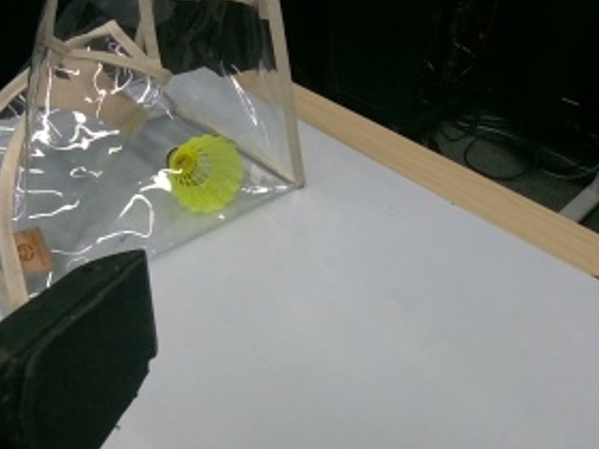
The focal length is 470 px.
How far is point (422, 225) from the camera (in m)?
0.409
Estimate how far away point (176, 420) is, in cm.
26.1
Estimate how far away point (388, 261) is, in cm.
37.0
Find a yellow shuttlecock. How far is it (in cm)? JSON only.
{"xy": [202, 161], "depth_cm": 40.2}
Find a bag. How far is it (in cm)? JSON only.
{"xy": [174, 157], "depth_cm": 40.3}
